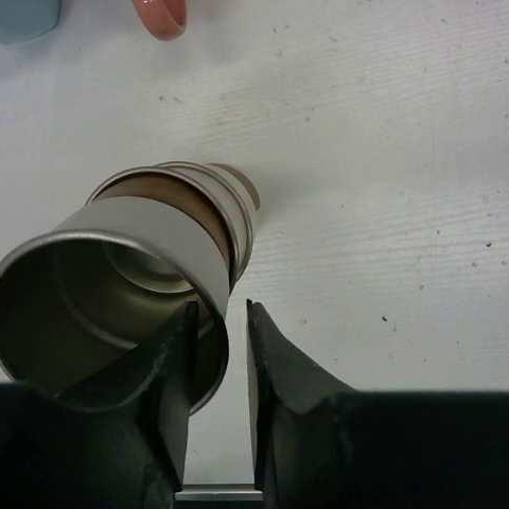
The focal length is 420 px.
Can you tell me the distance from the gripper's fingers to the blue cup in centimeters? Answer in a sentence.
=> The gap is 22.6 centimetres.
